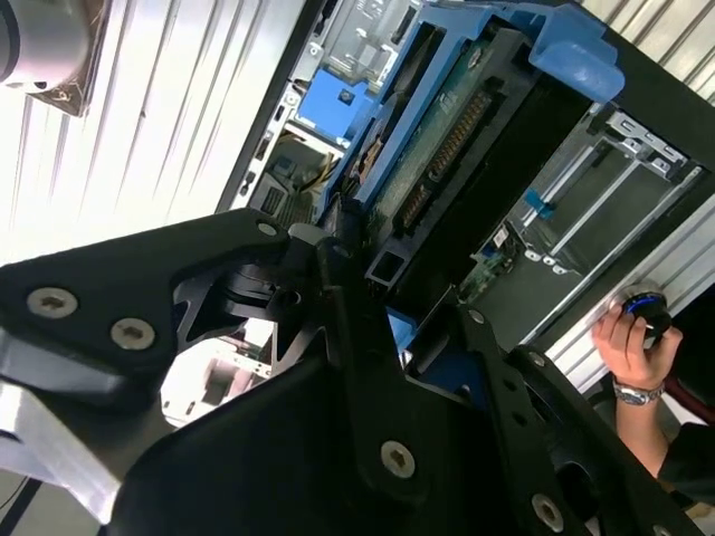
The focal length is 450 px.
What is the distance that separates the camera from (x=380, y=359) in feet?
0.269

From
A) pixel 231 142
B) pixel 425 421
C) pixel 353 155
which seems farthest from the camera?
pixel 231 142

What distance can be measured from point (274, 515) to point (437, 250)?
0.259ft

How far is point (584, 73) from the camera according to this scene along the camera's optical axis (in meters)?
0.091

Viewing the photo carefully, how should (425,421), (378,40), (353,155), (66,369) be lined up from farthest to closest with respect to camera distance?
1. (378,40)
2. (353,155)
3. (425,421)
4. (66,369)

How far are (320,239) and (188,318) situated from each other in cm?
4.1

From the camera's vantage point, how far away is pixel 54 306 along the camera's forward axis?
2.55 inches

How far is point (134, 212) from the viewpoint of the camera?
0.576 meters

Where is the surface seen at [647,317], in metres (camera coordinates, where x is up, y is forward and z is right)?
(-0.071, 0.599, 0.399)

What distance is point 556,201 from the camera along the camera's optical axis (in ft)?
1.805

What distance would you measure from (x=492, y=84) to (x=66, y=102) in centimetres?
54.3

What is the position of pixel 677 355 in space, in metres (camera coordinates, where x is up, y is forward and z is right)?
(-0.192, 0.938, 0.689)

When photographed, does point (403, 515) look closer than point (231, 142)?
Yes

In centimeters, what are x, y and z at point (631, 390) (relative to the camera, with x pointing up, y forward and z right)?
(-19.1, 67.4, 42.5)

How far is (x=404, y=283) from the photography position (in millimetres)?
124

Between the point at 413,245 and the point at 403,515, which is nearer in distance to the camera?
the point at 403,515

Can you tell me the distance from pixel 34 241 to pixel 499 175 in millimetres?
686

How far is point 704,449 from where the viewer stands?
2.600ft

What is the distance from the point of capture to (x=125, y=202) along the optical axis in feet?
1.863

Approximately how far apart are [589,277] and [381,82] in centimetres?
26.6

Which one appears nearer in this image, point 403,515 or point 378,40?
point 403,515

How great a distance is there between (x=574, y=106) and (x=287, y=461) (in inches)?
3.71

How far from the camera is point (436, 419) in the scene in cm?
8.3
